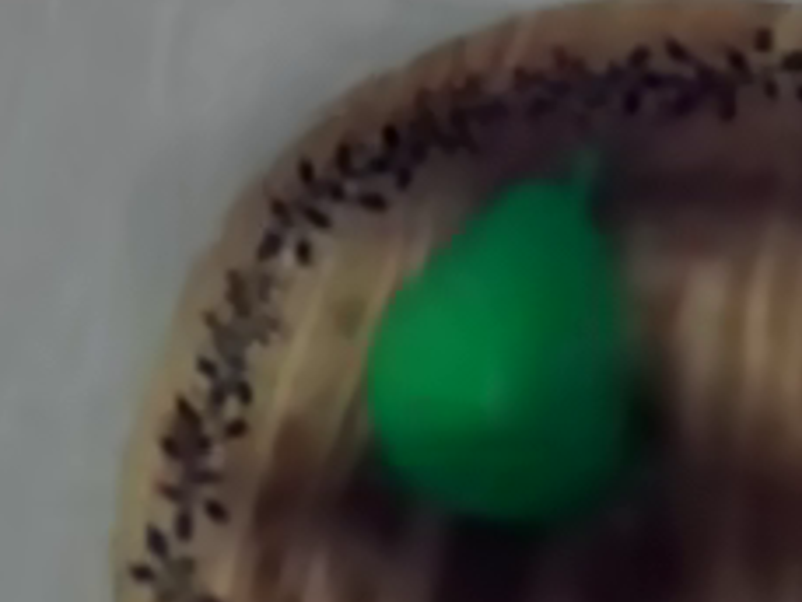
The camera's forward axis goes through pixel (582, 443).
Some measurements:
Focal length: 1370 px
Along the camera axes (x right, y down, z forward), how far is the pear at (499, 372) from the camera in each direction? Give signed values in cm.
-1.9, -1.6, 31.4
